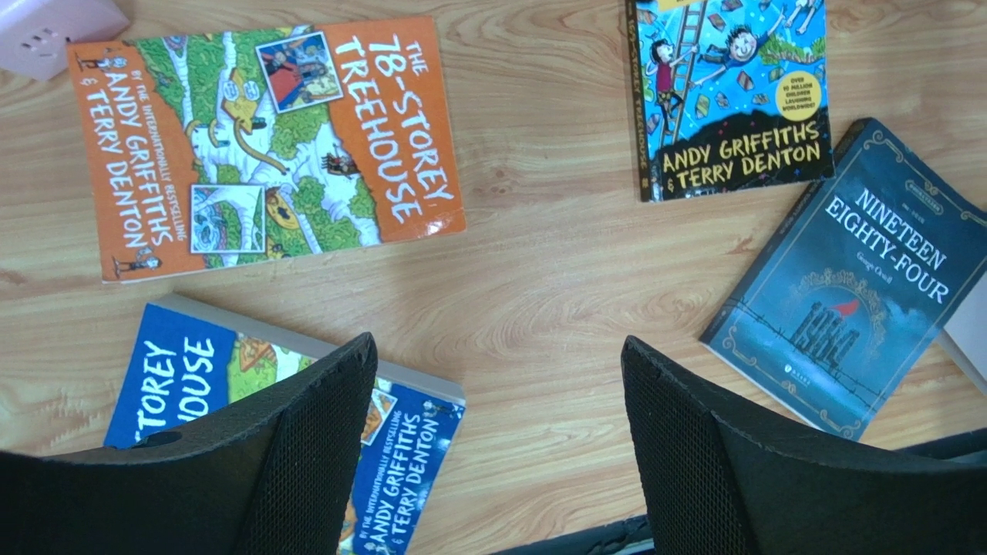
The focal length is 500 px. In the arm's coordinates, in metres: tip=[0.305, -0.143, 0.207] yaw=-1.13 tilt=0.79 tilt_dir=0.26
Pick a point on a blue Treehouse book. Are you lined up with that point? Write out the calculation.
Blue Treehouse book: pixel (173, 382)
Spot straight below the gripper: (448, 279)
Error right in the picture ≈ -0.166 m
Error up in the picture ≈ -0.058 m
Picture right, in the arm's axes = (cos(yaw), sin(yaw)) = (cos(-1.13), sin(-1.13)) = (0.427, -0.904)
Picture up, in the arm's axes = (-sin(yaw), cos(yaw)) = (0.904, 0.427)
Move = error right × picture right + error up × picture up = -0.166 × (0.427, -0.904) + (-0.058) × (0.904, 0.427) = (-0.123, 0.125) m
Target = tip + move = (0.305, -0.143) + (-0.123, 0.125) = (0.182, -0.018) m
Length of the move = √((-0.123)² + 0.125²) = 0.175 m
Lined up (within 0.02 m)? 0.175 ≥ 0.02, so no
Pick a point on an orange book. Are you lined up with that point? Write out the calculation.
Orange book: pixel (266, 144)
Spot straight below the gripper: (448, 279)
Error right in the picture ≈ -0.105 m
Error up in the picture ≈ 0.082 m
Picture right, in the arm's axes = (cos(yaw), sin(yaw)) = (cos(-1.13), sin(-1.13)) = (0.427, -0.904)
Picture up, in the arm's axes = (-sin(yaw), cos(yaw)) = (0.904, 0.427)
Move = error right × picture right + error up × picture up = -0.105 × (0.427, -0.904) + 0.082 × (0.904, 0.427) = (0.029, 0.130) m
Target = tip + move = (0.305, -0.143) + (0.029, 0.130) = (0.334, -0.013) m
Length of the move = √(0.029² + 0.130²) = 0.133 m
Lined up (within 0.02 m)? 0.133 ≥ 0.02, so no
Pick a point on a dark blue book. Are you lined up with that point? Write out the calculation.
Dark blue book: pixel (857, 278)
Spot straight below the gripper: (448, 279)
Error right in the picture ≈ 0.308 m
Error up in the picture ≈ -0.001 m
Picture right, in the arm's axes = (cos(yaw), sin(yaw)) = (cos(-1.13), sin(-1.13)) = (0.427, -0.904)
Picture up, in the arm's axes = (-sin(yaw), cos(yaw)) = (0.904, 0.427)
Move = error right × picture right + error up × picture up = 0.308 × (0.427, -0.904) + (-0.001) × (0.904, 0.427) = (0.131, -0.279) m
Target = tip + move = (0.305, -0.143) + (0.131, -0.279) = (0.436, -0.422) m
Length of the move = √(0.131² + (-0.279)²) = 0.308 m
Lined up (within 0.02 m)? 0.308 ≥ 0.02, so no
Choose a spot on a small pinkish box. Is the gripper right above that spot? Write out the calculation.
Small pinkish box: pixel (58, 28)
Spot straight below the gripper: (448, 279)
Error right in the picture ≈ -0.201 m
Error up in the picture ≈ 0.135 m
Picture right, in the arm's axes = (cos(yaw), sin(yaw)) = (cos(-1.13), sin(-1.13)) = (0.427, -0.904)
Picture up, in the arm's axes = (-sin(yaw), cos(yaw)) = (0.904, 0.427)
Move = error right × picture right + error up × picture up = -0.201 × (0.427, -0.904) + 0.135 × (0.904, 0.427) = (0.036, 0.239) m
Target = tip + move = (0.305, -0.143) + (0.036, 0.239) = (0.341, 0.096) m
Length of the move = √(0.036² + 0.239²) = 0.242 m
Lined up (within 0.02 m)? 0.242 ≥ 0.02, so no
